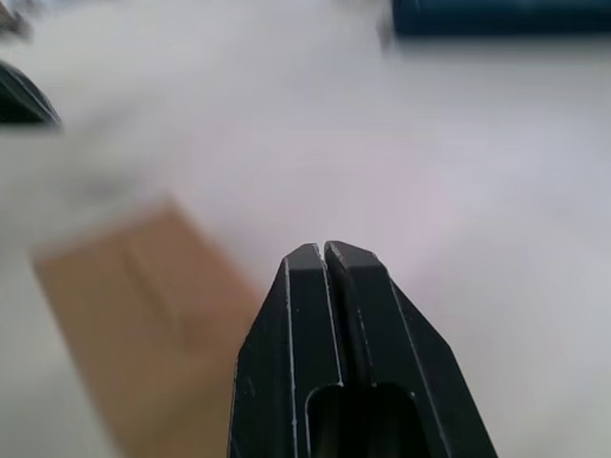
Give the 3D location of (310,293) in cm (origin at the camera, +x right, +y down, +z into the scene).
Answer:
(0.1, 1.0, 7.1)

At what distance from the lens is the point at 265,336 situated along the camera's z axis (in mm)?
65

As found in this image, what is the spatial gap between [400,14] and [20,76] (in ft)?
1.10

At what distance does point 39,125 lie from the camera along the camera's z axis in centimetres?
22.8

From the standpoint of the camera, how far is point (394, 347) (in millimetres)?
64

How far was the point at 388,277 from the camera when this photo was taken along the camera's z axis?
7.4 centimetres

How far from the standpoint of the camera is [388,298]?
7.1cm

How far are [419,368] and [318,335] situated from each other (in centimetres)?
1.4

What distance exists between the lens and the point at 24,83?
0.739 feet

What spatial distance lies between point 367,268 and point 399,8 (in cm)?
42.3

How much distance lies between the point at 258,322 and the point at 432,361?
0.082 ft

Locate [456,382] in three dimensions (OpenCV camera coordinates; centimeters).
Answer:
(2.0, 2.0, 6.1)

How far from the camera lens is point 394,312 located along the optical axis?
6.9cm

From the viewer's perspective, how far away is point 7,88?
22.0cm

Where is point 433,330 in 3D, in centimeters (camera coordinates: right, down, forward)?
(1.9, 1.5, 6.7)

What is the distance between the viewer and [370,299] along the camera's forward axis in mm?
70

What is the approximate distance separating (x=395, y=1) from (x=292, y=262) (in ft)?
1.40
